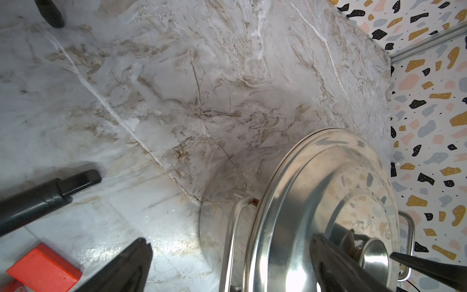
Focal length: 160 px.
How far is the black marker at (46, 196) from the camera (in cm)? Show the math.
Actual span ≈ 3.1 cm
Edges: (40, 184), (53, 211)
Apparent span = sqrt((53 - 40)^2 + (211 - 184)^2) = 30 px
Depth = focal length * actual span / apparent span = 160 * 3.1 / 30 = 16.5 cm
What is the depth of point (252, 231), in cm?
13.6
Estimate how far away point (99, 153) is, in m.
0.218
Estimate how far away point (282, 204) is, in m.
0.140
